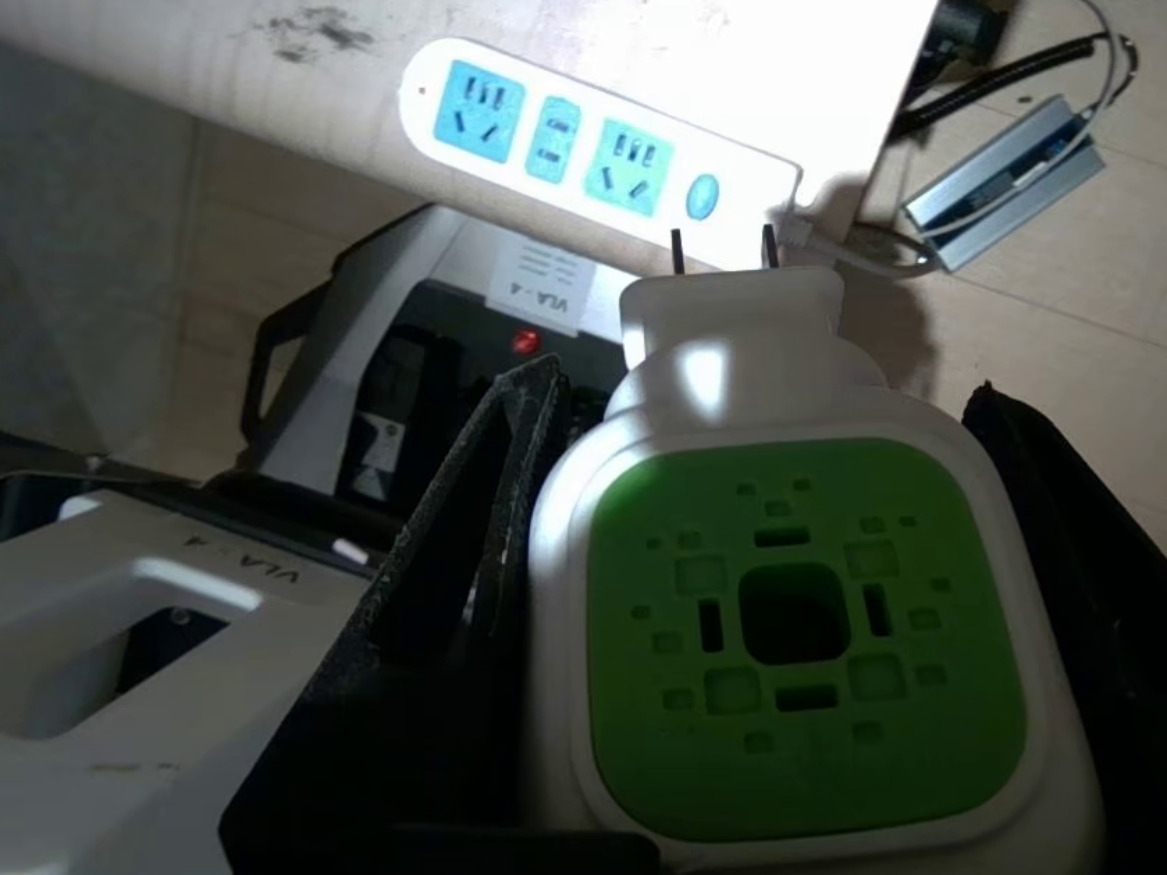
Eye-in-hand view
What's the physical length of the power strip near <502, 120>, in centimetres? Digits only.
16.9

